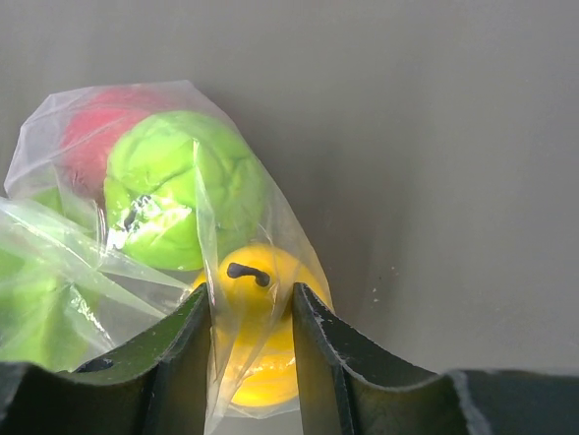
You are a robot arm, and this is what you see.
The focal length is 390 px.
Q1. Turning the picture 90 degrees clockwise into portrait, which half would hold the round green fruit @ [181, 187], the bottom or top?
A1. top

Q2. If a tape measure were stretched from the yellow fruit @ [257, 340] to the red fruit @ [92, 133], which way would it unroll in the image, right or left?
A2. left

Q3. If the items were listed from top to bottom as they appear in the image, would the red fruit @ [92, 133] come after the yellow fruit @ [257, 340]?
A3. no

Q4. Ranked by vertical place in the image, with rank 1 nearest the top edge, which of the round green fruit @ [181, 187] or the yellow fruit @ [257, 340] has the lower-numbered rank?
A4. the round green fruit

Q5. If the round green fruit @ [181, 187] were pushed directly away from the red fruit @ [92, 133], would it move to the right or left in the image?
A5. right

